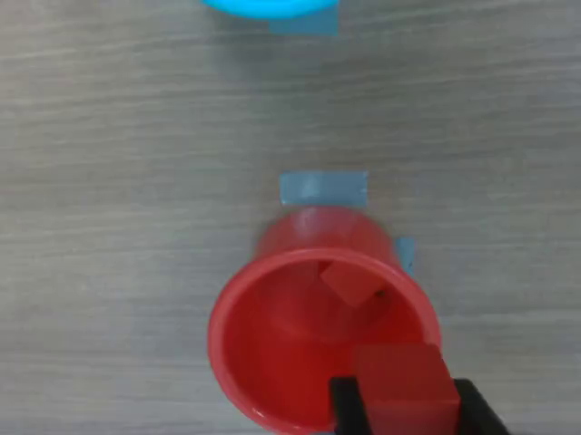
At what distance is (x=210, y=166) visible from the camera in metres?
0.280

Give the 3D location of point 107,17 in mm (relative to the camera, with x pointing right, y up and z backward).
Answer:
(-84, 93, -258)

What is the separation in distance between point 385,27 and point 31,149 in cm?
18.4

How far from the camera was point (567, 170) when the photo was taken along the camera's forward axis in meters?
0.267

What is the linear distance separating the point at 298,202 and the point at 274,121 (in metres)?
0.043

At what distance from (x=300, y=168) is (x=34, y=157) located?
136mm

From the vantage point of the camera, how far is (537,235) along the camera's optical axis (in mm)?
279

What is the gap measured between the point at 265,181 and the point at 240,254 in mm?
43

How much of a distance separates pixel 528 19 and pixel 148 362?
0.872 ft

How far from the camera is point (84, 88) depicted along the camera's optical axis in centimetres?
27.1

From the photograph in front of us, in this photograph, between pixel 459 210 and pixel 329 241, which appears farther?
pixel 459 210

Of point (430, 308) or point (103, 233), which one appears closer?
point (430, 308)

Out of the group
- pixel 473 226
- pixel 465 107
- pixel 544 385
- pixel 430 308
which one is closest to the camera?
pixel 430 308

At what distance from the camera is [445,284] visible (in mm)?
293

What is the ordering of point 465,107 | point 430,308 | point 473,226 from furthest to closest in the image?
1. point 473,226
2. point 465,107
3. point 430,308

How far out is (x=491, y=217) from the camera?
0.278m

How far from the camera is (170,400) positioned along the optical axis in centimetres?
33.4

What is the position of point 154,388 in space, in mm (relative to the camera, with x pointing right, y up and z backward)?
(-80, -101, -332)

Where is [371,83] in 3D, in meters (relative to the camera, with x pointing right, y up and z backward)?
(0.038, 0.063, -0.259)

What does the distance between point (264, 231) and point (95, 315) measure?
11.2 centimetres

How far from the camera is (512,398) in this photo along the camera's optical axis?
315 millimetres

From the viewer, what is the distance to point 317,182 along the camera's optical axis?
10.96 inches

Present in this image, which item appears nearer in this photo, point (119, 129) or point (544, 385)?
point (119, 129)
